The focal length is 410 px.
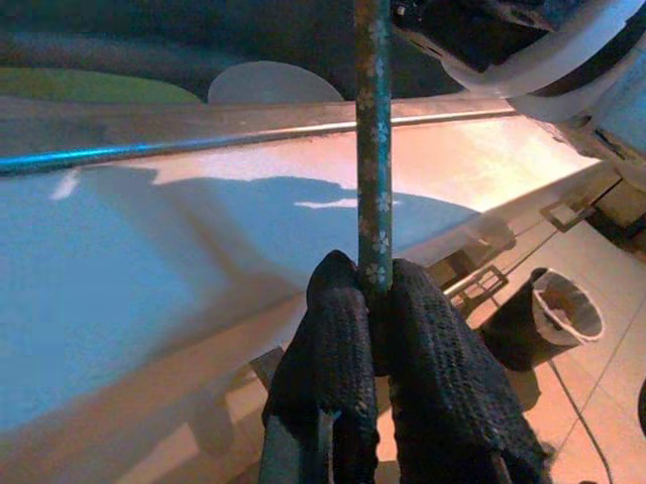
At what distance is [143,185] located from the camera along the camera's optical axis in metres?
0.130

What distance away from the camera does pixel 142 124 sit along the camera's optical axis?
5.73 inches

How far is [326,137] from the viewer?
0.626ft

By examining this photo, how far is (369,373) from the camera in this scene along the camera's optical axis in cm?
6.2

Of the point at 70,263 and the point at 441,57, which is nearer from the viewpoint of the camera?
the point at 70,263

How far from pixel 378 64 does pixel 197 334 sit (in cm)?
7.9

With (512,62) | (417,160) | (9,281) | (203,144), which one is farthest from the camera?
(417,160)

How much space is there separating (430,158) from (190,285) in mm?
159

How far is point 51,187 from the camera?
117mm

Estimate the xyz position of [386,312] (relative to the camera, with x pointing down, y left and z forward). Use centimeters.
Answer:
(1.4, -1.2, 8.3)

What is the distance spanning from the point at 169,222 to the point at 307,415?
0.279 ft

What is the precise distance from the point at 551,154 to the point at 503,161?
0.246ft

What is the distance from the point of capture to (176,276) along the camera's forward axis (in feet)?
0.373

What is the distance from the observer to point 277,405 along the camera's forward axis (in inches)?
2.47

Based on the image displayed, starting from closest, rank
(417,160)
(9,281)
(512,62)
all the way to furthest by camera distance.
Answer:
(9,281), (512,62), (417,160)

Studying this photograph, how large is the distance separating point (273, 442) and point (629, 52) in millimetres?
150

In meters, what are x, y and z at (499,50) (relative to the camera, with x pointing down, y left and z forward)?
(-0.055, -0.048, 0.113)

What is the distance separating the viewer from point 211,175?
144 mm

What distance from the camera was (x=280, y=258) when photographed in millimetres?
133

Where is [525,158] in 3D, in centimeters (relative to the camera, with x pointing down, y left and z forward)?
(-6.1, -13.9, 28.6)

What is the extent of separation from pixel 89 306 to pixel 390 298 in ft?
0.239

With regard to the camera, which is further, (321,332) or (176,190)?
(176,190)
